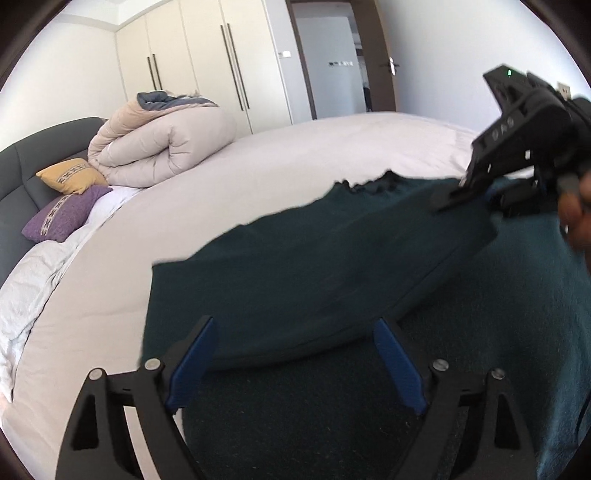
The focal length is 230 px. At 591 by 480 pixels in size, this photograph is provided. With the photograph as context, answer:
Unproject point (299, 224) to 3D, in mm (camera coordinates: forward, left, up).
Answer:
(259, -4, 36)

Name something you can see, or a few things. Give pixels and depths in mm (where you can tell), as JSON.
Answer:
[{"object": "open door", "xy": [332, 62], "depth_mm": 2494}, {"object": "purple cushion", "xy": [62, 214]}, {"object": "pale bed sheet", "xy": [259, 166], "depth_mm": 554}, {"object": "yellow cushion", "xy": [72, 177]}, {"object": "dark headboard", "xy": [19, 166]}, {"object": "dark green garment", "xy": [332, 259], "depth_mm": 194}]

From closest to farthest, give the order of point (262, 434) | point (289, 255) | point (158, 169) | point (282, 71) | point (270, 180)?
point (262, 434) → point (289, 255) → point (270, 180) → point (158, 169) → point (282, 71)

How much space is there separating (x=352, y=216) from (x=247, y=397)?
21.3cm

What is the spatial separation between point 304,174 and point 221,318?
0.345 m

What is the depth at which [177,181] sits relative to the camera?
693mm

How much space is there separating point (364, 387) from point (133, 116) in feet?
3.658

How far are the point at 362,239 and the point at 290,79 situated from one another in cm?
238.9

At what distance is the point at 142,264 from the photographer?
29.3 cm

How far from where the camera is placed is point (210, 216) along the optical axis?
1.207 feet

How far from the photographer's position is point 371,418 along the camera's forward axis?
0.322 feet

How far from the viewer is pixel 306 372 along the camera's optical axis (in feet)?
0.431

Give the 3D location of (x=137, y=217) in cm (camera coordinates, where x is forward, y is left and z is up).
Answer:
(49.7, 42.2, 10.2)

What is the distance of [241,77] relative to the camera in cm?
168.4

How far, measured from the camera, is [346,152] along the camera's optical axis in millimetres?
523

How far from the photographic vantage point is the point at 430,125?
2.258 ft

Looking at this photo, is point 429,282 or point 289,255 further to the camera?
point 289,255

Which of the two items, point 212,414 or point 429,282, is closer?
point 212,414
